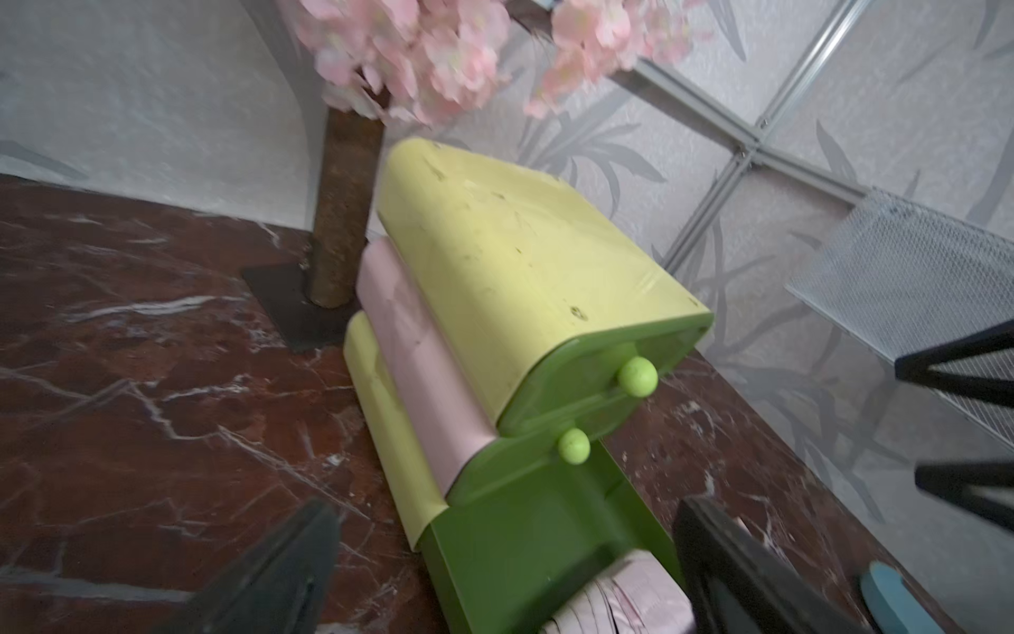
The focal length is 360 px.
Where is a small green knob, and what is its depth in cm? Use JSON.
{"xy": [639, 375], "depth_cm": 21.7}
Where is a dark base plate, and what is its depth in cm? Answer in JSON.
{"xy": [311, 326], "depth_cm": 39.1}
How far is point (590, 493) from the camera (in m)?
0.37
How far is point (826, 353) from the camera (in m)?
0.66
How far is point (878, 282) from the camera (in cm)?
59.5
